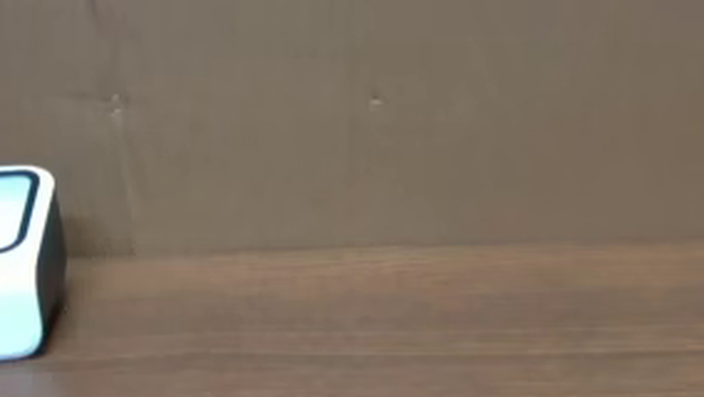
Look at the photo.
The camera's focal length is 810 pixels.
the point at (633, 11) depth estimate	0.584 m.
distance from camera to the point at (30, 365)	0.487 m.
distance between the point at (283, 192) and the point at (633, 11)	0.287 m.
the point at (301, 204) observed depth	0.635 m.
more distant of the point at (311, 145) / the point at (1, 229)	The point at (311, 145).
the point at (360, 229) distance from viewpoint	0.641 m.
